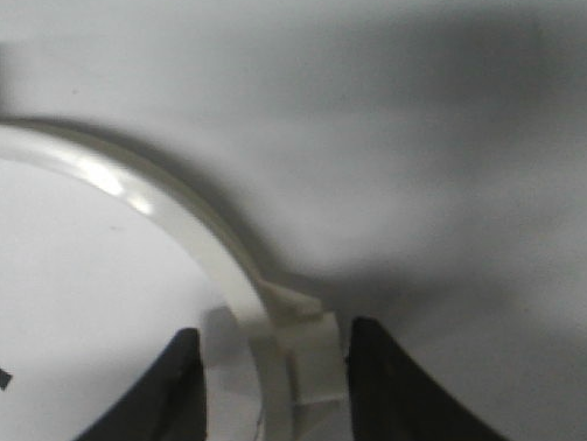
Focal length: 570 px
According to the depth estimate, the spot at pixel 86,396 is 13.3 cm from the camera.
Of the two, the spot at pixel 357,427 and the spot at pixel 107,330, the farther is the spot at pixel 107,330.
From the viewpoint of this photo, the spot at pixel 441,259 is 13.5 cm away.
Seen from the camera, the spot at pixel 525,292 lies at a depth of 13.8 cm.
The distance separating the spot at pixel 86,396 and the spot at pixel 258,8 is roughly 9.6 cm.
